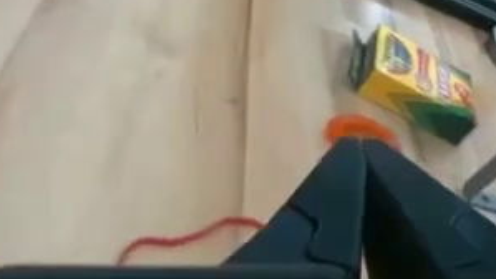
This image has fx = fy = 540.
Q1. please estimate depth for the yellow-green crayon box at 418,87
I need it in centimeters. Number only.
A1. 42.4

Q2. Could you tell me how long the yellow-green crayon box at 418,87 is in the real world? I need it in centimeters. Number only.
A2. 11.2

